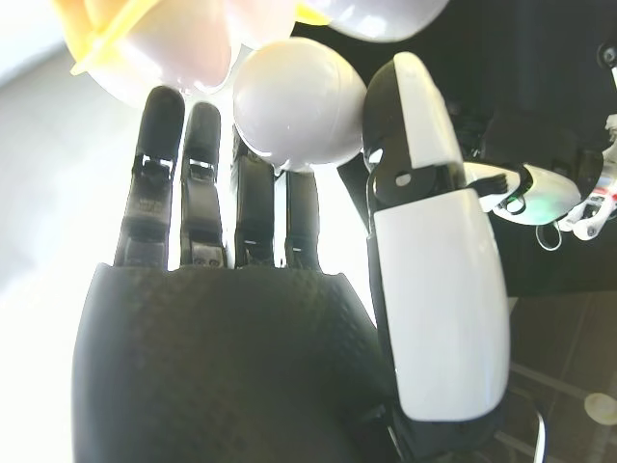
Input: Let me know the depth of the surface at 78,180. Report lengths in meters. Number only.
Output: 0.30
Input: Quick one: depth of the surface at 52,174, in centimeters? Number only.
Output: 28
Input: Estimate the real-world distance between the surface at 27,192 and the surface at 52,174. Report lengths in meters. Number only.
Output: 0.03
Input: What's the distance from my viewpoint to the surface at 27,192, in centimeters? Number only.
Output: 27
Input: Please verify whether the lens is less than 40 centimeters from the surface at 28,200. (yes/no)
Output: Yes
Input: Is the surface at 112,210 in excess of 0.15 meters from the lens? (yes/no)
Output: Yes
